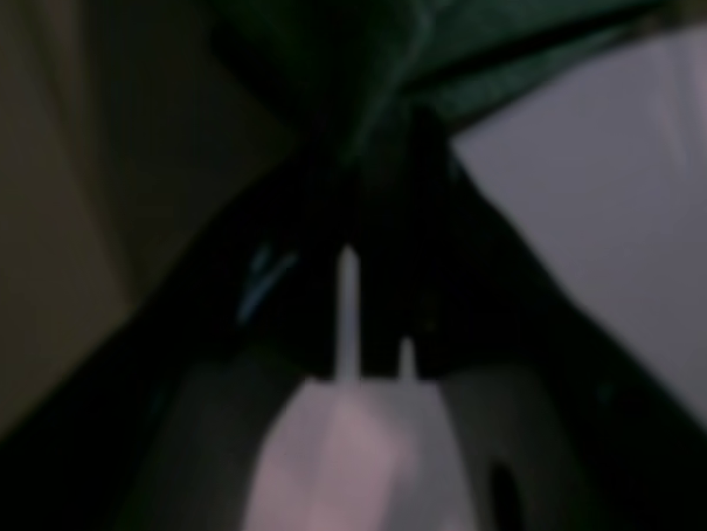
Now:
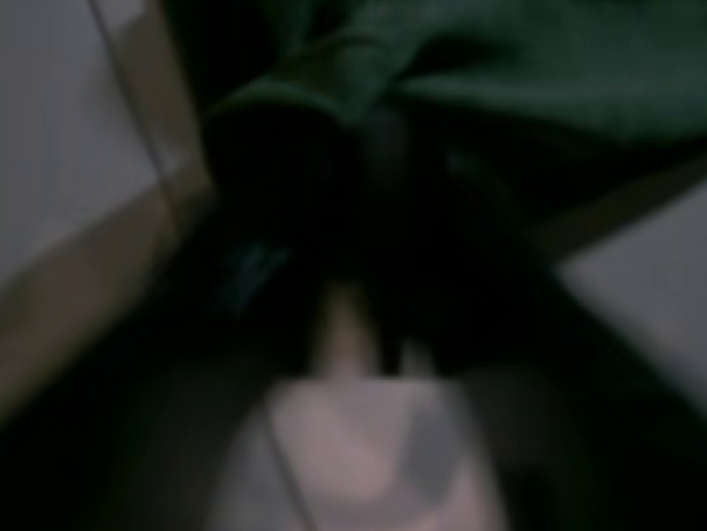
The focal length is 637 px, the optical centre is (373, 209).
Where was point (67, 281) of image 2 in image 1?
out of view
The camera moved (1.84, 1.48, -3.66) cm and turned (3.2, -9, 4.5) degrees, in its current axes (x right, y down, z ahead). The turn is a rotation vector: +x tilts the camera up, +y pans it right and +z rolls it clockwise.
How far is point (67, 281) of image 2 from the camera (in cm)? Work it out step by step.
Match in image 1: out of view, so can't triangulate
Depth ≈ 13.9 cm
